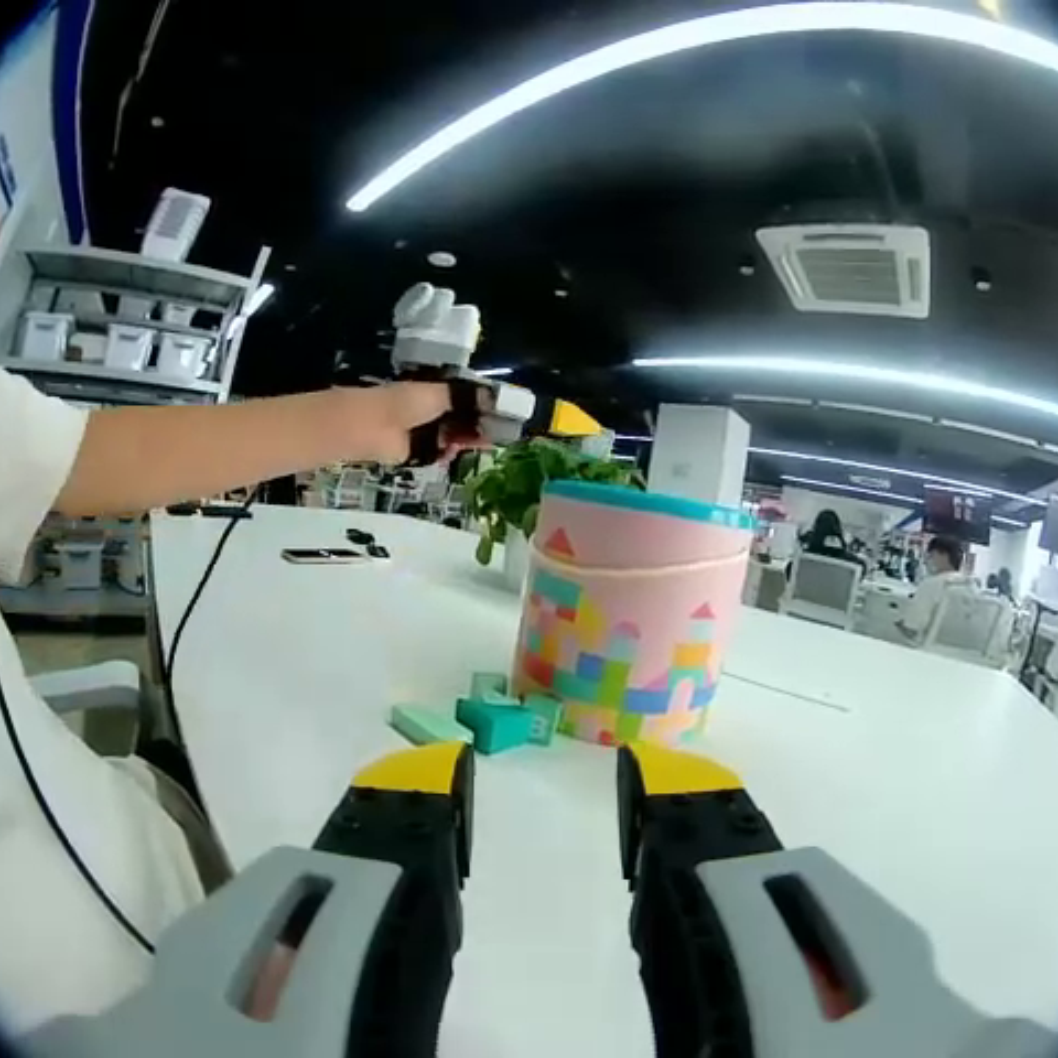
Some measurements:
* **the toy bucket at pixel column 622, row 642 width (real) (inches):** 7
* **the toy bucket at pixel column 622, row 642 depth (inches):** 13
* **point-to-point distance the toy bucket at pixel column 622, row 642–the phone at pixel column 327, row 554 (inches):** 28
